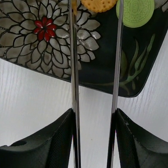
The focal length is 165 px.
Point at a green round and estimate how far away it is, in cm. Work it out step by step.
Location: (136, 1)
Edges: (123, 7), (154, 8)
Apparent size = sqrt((154 - 123)^2 + (8 - 7)^2) = 31 px
Physical size ≈ 3.5 cm
Depth = focal length * physical size / apparent size = 165 * 3.5 / 31 = 18.6 cm
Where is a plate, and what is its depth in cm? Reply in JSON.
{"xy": [22, 41], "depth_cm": 20.4}
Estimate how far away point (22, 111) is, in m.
0.24
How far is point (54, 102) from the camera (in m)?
0.24
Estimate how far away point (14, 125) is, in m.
0.25
